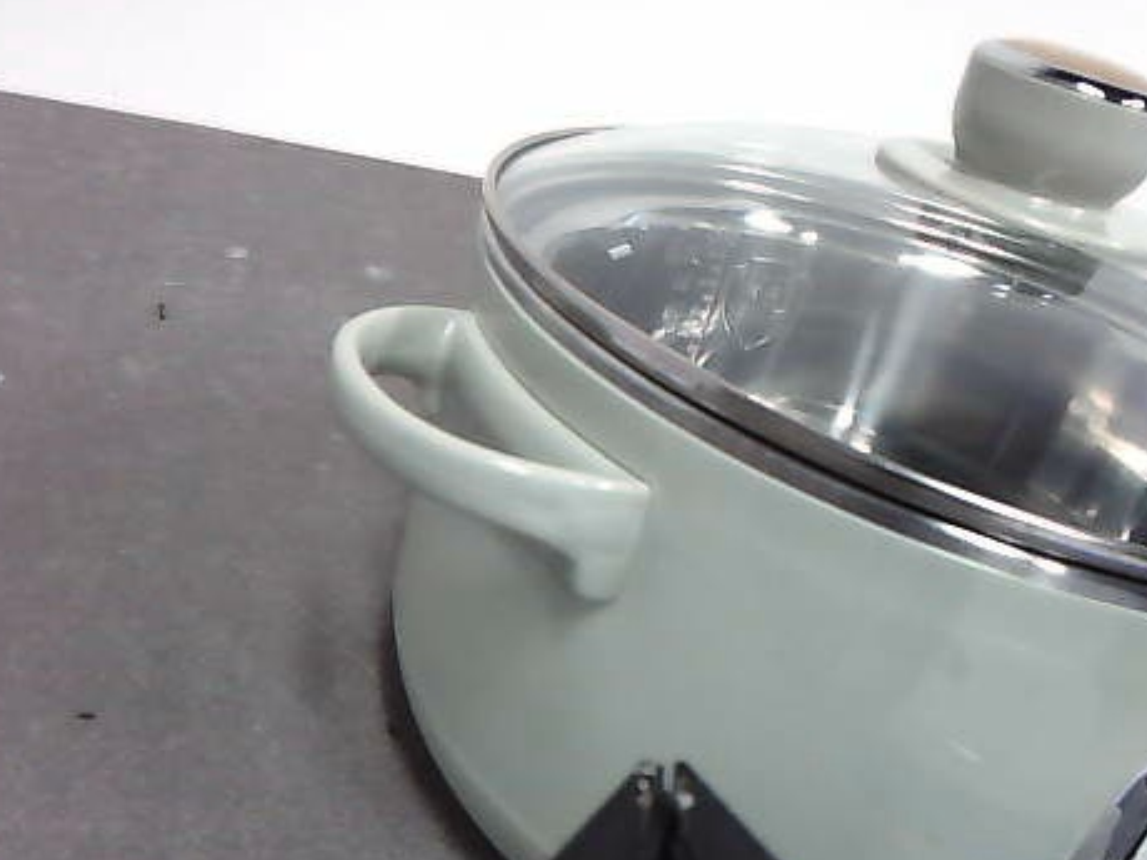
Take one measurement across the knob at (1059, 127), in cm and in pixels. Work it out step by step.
True span ≈ 3.2 cm
Endpoints: (1037, 194), (1084, 54)
Apparent span = √((1084 - 1037)² + (194 - 54)²) = 148 px
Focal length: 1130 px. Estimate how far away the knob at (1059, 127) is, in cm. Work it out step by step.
Depth = focal length × true span / apparent span = 1130 × 3.2 / 148 = 24.4 cm
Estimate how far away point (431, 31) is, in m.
0.683
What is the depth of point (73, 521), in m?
0.338
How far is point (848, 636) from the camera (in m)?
0.188
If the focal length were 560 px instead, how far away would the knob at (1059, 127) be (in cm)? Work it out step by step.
Depth = focal length × true span / apparent span = 560 × 3.2 / 148 = 12.1 cm
